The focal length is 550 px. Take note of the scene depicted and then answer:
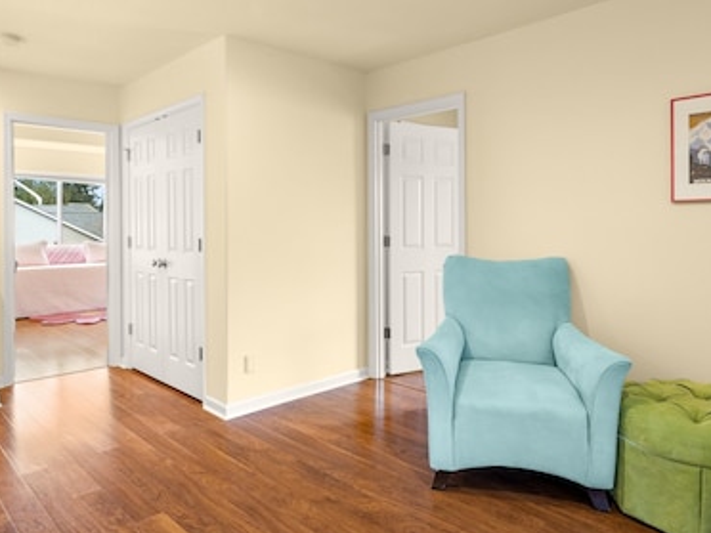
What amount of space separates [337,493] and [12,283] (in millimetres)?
2964

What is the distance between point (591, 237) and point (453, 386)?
1.24 metres

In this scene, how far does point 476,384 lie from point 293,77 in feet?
7.77

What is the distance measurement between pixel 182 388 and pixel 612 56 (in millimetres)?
3440

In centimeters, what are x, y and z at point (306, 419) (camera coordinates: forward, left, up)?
(347, 31, -94)

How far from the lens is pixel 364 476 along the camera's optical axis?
2717 mm

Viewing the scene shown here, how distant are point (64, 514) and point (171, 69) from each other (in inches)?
117

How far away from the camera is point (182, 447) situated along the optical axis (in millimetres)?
3010

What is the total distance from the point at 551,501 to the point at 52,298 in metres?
6.94

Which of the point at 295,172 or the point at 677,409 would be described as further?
the point at 295,172

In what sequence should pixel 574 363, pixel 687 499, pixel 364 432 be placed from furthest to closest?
pixel 364 432
pixel 574 363
pixel 687 499

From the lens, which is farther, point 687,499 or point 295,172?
point 295,172

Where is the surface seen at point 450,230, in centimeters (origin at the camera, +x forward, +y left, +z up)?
(460, -76, 31)

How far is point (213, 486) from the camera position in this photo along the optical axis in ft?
8.50

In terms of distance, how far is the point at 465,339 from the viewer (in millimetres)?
3139

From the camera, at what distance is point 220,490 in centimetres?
255

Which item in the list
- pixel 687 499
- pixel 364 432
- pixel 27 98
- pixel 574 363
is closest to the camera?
pixel 687 499

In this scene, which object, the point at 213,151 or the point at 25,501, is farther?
the point at 213,151

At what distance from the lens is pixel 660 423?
224cm

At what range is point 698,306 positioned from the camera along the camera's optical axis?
9.18 ft

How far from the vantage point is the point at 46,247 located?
26.8 ft

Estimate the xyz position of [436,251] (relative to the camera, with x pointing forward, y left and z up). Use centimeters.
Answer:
(452, -64, 13)

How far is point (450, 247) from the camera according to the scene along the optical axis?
4.58 metres
